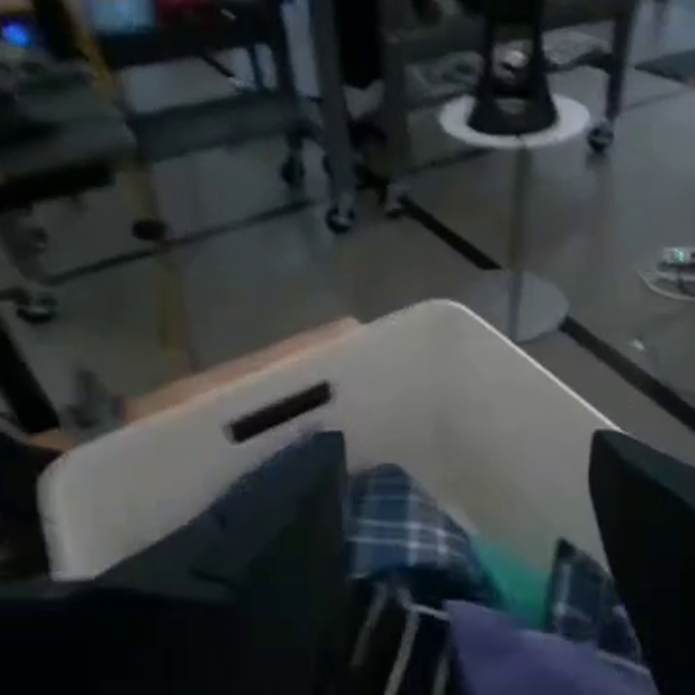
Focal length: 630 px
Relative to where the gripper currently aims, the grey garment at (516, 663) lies 4.3 cm right and 19.1 cm down.
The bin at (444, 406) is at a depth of 49.8 cm.
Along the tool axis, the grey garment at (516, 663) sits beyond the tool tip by 13.3 cm.
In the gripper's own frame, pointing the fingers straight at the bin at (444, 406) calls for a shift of 2.0 cm right and 16.1 cm down.
